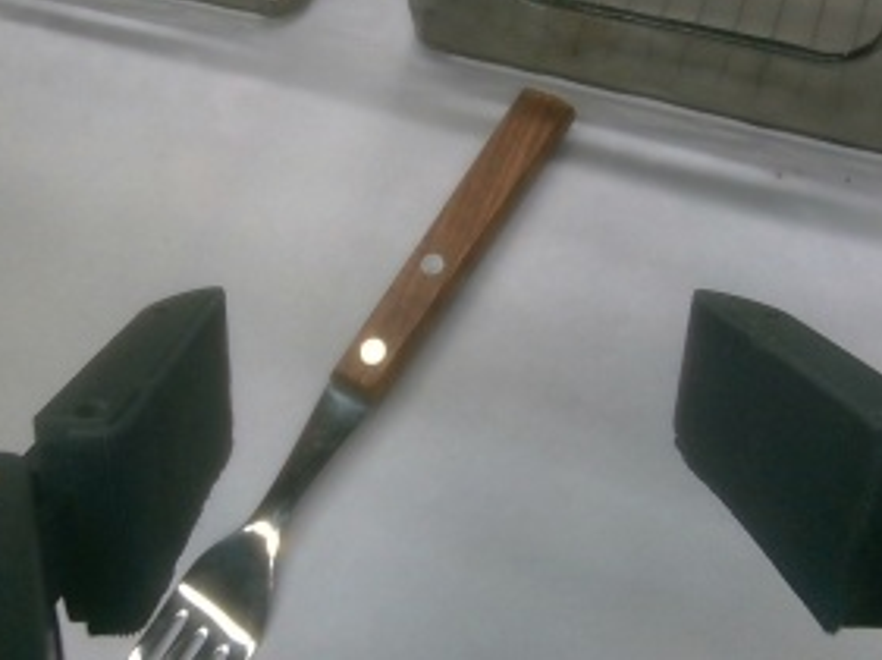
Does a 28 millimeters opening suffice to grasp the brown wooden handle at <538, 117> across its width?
Yes.
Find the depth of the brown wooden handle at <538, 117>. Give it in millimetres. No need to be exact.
Roughly 188 millimeters.
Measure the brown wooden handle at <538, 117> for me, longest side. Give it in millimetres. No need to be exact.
Roughly 96 millimeters.
